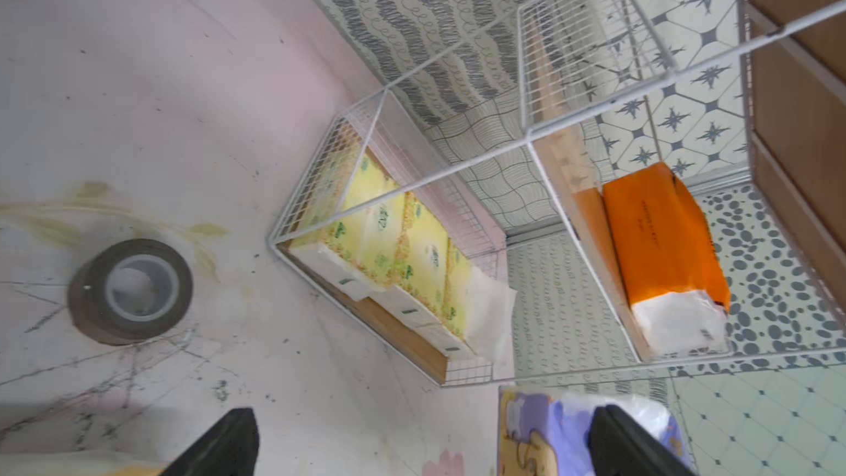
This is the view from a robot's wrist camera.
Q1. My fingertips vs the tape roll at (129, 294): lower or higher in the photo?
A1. lower

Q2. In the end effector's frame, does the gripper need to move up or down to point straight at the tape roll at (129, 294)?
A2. down

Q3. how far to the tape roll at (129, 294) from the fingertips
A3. 0.210 m

